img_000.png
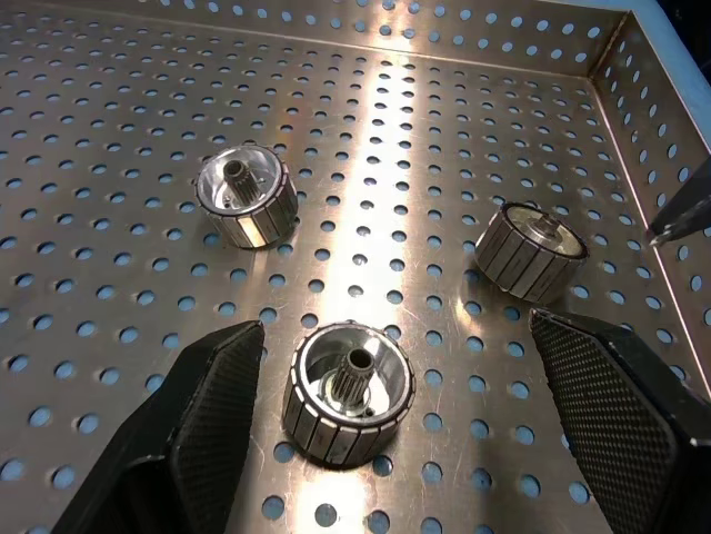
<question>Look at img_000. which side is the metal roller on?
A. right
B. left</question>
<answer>A</answer>
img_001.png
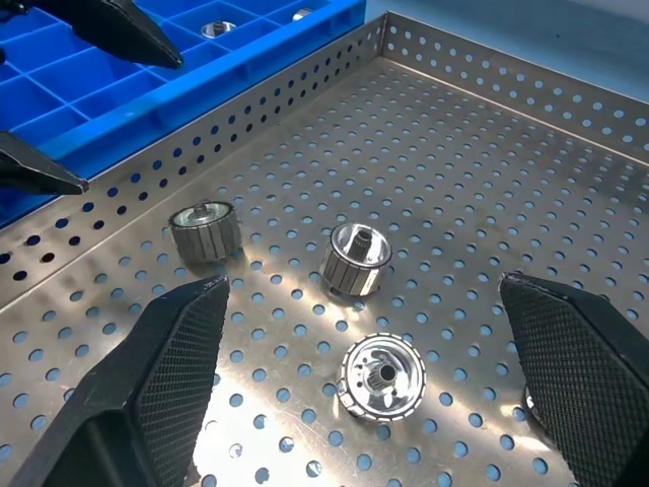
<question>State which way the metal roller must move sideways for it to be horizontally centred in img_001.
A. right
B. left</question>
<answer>A</answer>
